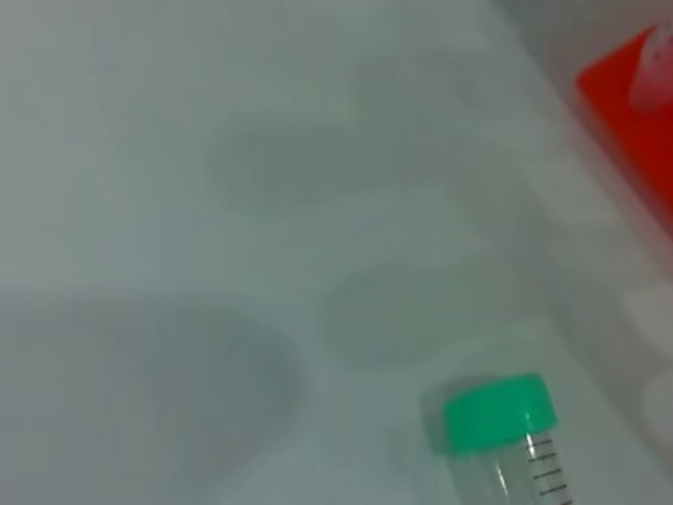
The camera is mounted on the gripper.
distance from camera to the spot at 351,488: 19 cm.
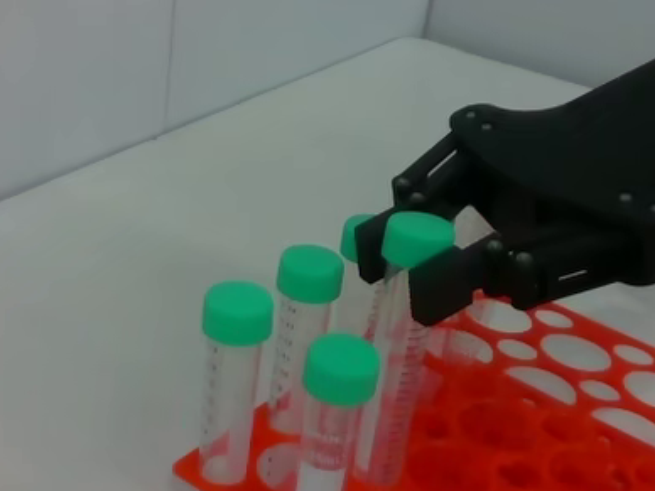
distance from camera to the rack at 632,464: 40 cm.
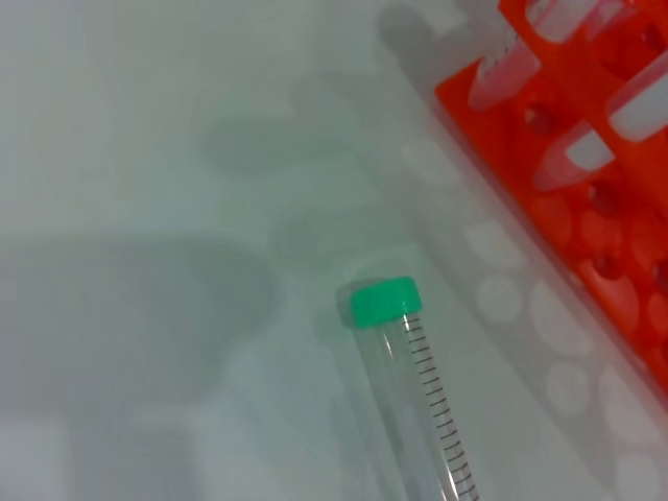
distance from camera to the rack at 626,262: 22 cm.
